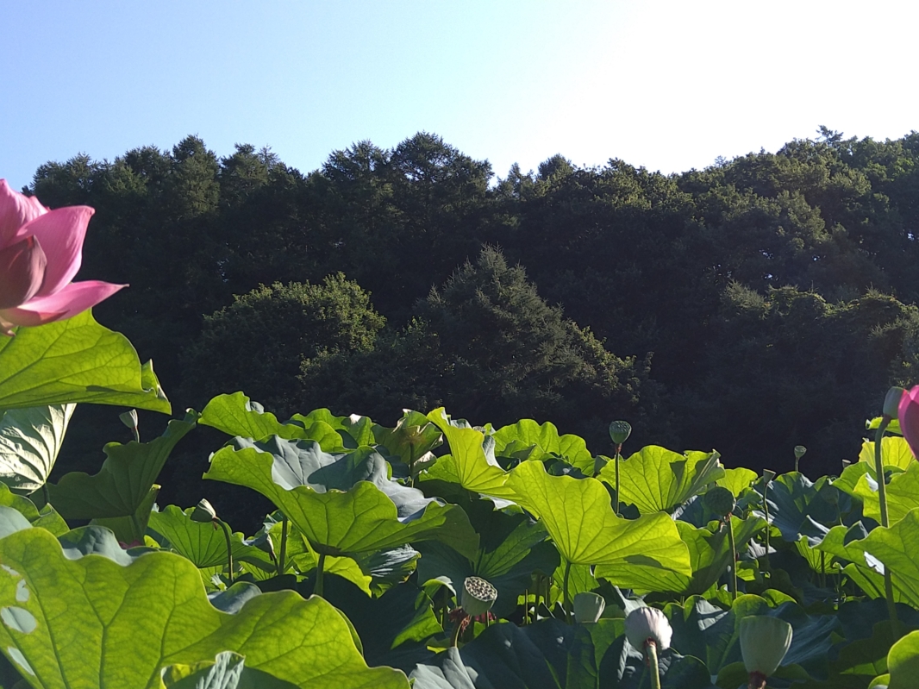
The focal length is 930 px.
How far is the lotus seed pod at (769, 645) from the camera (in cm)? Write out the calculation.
Edges: (767, 615), (767, 675)
Actual size ≈ 3.7 cm
Size in pixels = 675 − 615 = 60 px
Depth = focal length × actual size / size in pixels = 930 × 3.7 / 60 = 57.4 cm
